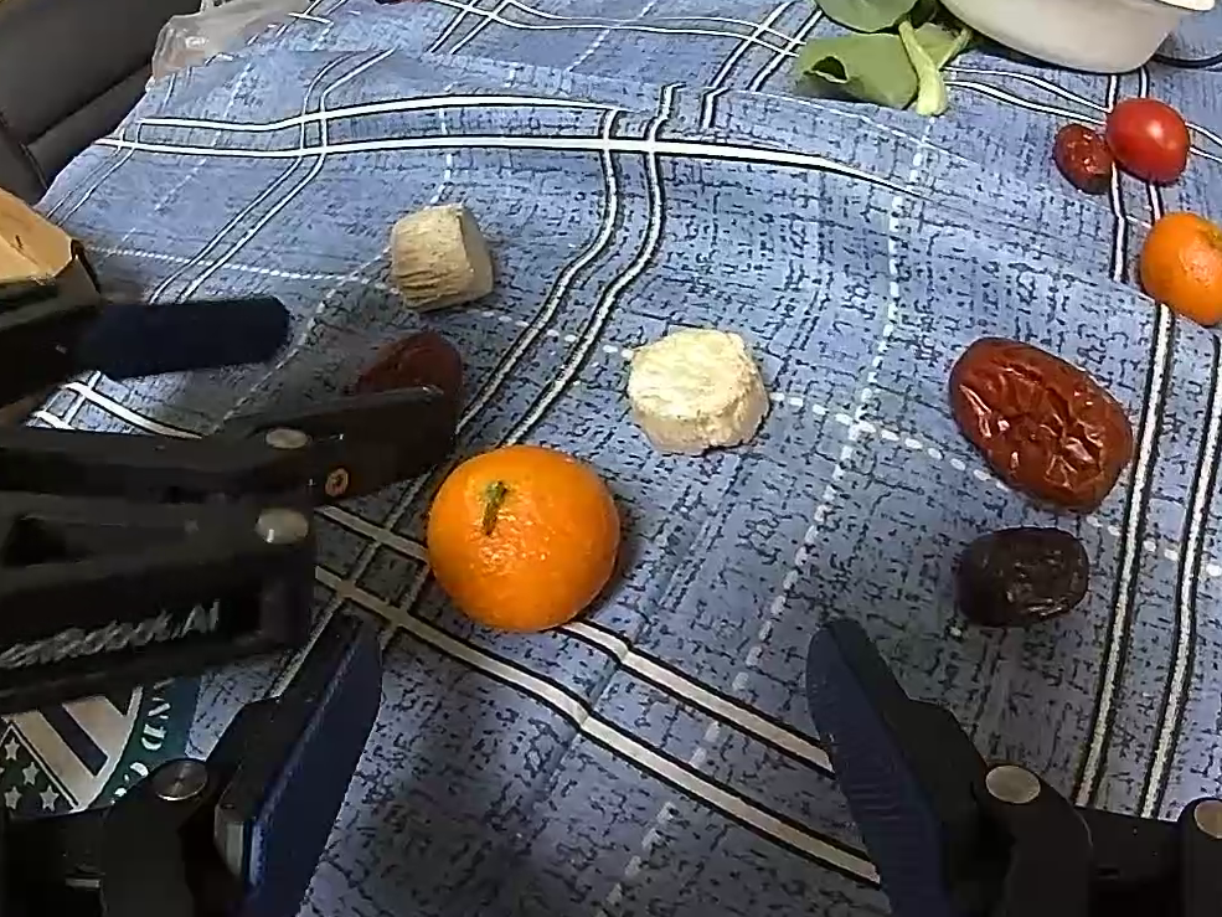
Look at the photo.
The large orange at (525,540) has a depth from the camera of 12.9 cm.
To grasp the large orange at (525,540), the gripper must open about 3.6 cm.
